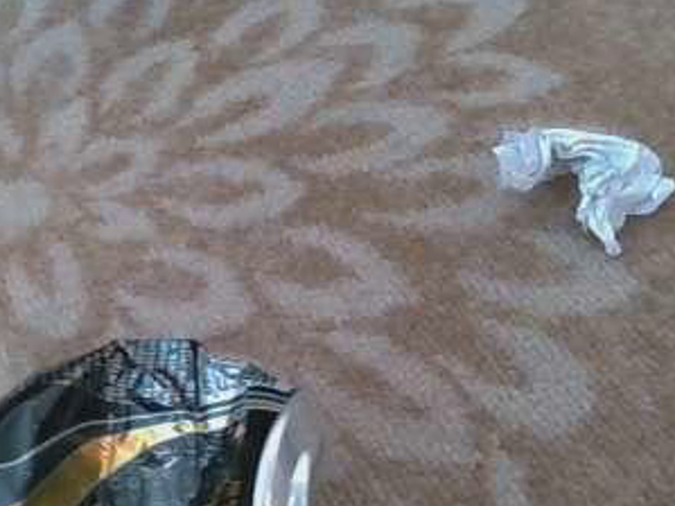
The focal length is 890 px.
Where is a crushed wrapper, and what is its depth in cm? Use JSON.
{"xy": [621, 177], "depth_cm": 28.8}
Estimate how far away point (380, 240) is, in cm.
30.7
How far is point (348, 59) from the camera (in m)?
0.359
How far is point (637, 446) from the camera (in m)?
0.254
